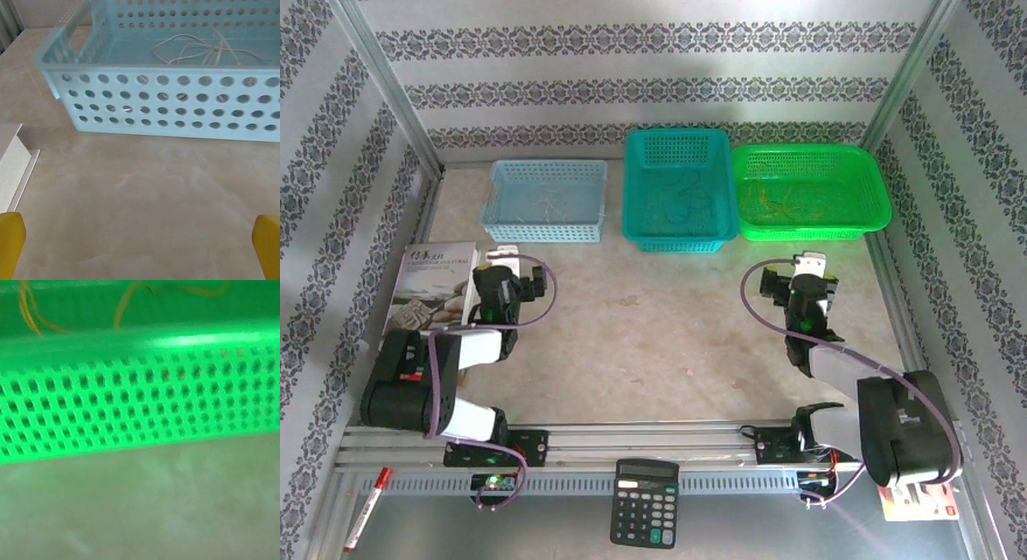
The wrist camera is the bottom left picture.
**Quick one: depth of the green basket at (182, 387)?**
21.0 centimeters

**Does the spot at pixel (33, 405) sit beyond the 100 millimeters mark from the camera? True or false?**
true

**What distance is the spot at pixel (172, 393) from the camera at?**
21.2 centimeters

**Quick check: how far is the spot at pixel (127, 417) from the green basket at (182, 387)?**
3.1 centimeters

